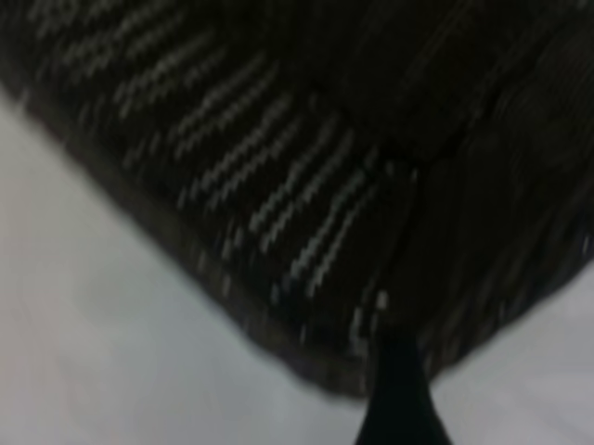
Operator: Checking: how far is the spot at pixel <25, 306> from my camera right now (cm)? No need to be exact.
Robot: 39
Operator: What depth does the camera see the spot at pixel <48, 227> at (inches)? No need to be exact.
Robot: 14
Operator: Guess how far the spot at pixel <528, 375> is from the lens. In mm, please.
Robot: 244
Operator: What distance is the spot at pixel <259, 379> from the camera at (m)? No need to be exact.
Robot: 0.32
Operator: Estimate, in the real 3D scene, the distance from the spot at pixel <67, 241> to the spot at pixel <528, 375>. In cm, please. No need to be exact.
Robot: 27
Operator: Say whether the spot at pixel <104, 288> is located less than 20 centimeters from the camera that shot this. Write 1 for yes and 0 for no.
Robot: 0
